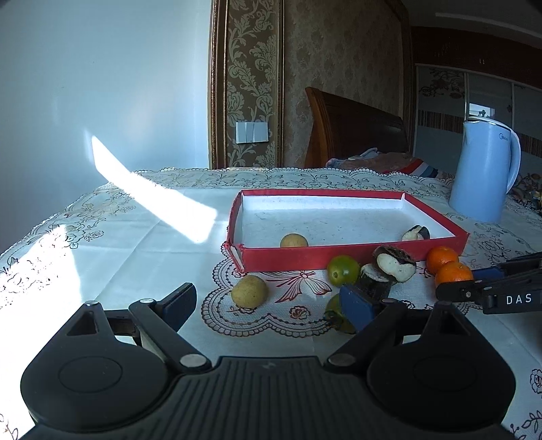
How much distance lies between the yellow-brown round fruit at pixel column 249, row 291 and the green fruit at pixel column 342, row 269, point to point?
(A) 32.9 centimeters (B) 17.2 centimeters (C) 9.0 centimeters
(C)
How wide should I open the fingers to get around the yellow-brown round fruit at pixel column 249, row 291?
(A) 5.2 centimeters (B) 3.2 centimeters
(B)
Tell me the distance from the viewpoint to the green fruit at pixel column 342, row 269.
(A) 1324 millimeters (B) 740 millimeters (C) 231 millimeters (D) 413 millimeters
(C)
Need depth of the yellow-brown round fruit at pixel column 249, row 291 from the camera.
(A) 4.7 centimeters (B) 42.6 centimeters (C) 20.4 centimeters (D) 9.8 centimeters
(C)
